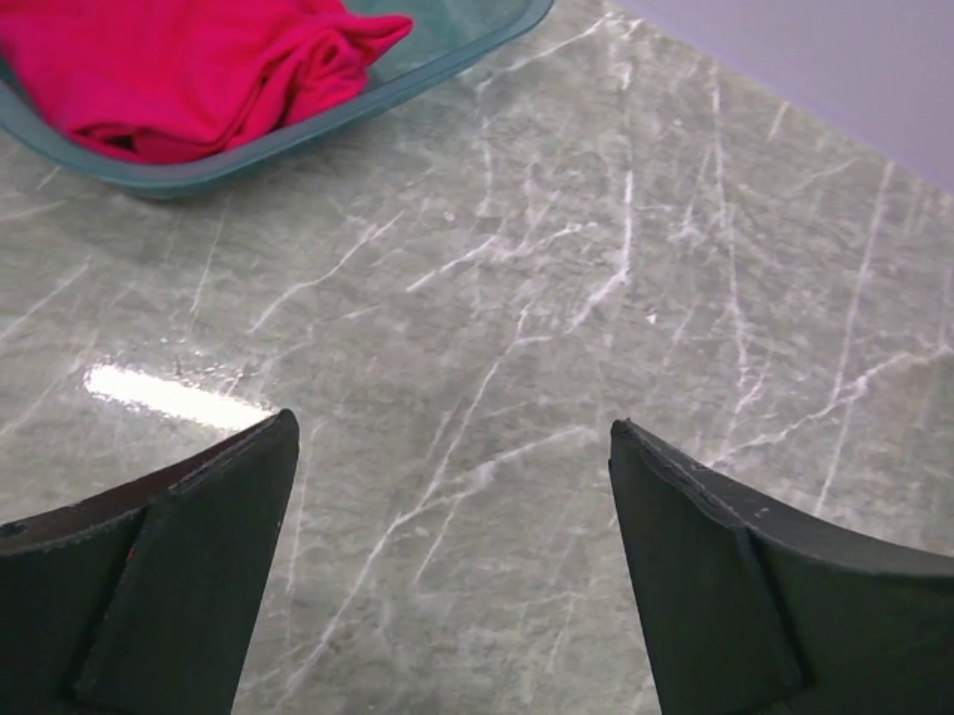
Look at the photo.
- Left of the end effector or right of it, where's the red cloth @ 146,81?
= left
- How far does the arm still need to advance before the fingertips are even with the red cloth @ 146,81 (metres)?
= 0.237
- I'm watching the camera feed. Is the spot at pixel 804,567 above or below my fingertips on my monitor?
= below
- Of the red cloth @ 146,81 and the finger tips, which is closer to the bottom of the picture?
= the finger tips
